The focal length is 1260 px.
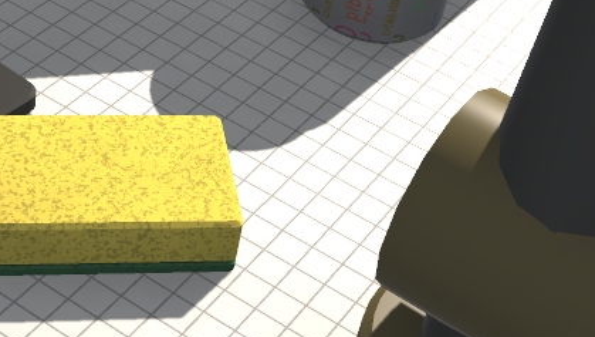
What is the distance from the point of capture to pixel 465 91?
0.69 metres

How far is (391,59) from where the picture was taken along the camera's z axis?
27.39 inches

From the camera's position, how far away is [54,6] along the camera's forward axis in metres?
0.68

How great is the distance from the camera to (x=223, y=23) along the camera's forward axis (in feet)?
2.28

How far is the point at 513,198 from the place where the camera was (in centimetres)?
43.0

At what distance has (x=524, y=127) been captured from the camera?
42.3cm

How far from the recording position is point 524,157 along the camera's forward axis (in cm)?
42.4

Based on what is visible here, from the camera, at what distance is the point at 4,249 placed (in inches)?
20.52

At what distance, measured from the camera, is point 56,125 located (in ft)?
1.85
